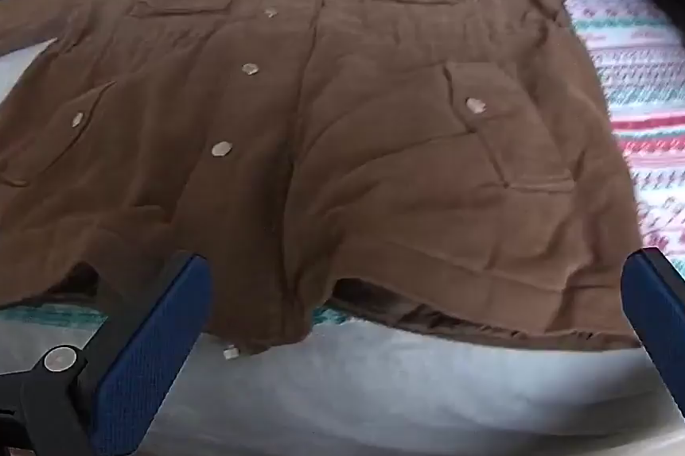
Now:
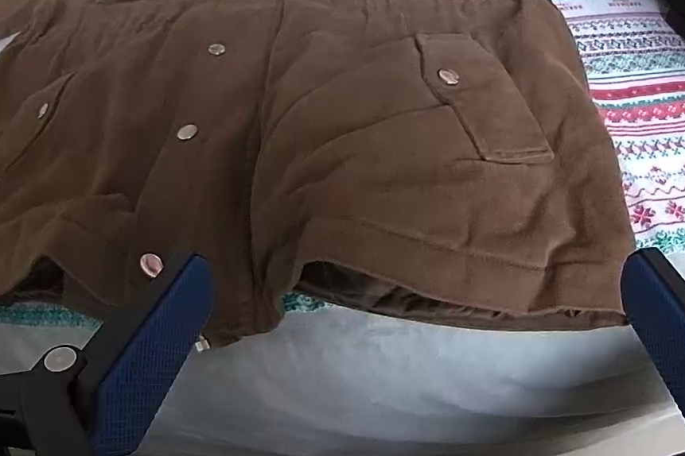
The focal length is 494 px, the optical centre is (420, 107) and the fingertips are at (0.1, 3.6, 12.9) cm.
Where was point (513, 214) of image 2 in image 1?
[534, 238]
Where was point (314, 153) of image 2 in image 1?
[348, 176]
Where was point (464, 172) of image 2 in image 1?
[488, 198]
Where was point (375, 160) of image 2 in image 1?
[404, 183]
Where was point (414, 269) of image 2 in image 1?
[438, 288]
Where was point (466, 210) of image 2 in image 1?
[489, 234]
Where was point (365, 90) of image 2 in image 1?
[396, 116]
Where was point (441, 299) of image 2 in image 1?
[462, 317]
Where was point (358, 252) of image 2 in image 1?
[386, 270]
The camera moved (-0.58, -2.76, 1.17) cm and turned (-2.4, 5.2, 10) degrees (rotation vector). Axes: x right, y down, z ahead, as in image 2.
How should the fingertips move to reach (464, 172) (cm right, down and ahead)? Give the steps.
In image 1: (488, 198)
Lens distortion: small
Corrected for the turn = (488, 198) rotated by (2.4, -5.2, -10) degrees = (455, 167)
Shift in x = 455 − 464 = -9 px, too small to triangulate
Estimated depth ≈ 27.6 cm
Right of the camera = (x − centre x) × depth / focal length = (464 − 420) × 27.6 / 494 = 2.5 cm
Down from the camera = (y − centre y) × depth / focal length = (172 − 107) × 27.6 / 494 = 3.6 cm
From the fingertips = (right, down, depth) − fingertips = (2.5, 3.6, 27.6) − (0.1, 3.6, 12.9) = (2.4, 0.0, 14.7) cm
If I closed now, would that point be between the fingertips? no
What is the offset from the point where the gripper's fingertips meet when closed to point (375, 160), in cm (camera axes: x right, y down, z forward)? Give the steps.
In image 1: (404, 183)
Lens distortion: small
Corrected for the turn = (404, 183) rotated by (2.4, -5.2, -10) degrees = (371, 168)
Shift in y = 168 − 160 = 8 px, too small to triangulate
Estimated depth ≈ 27.3 cm
Right of the camera = (x − centre x) × depth / focal length = (375 − 420) × 27.3 / 494 = -2.5 cm
Down from the camera = (y − centre y) × depth / focal length = (160 − 107) × 27.3 / 494 = 2.9 cm
From the fingertips = (right, down, depth) − fingertips = (-2.5, 2.9, 27.3) − (0.1, 3.6, 12.9) = (-2.6, -0.7, 14.4) cm
If I closed now, would that point be between the fingertips? no
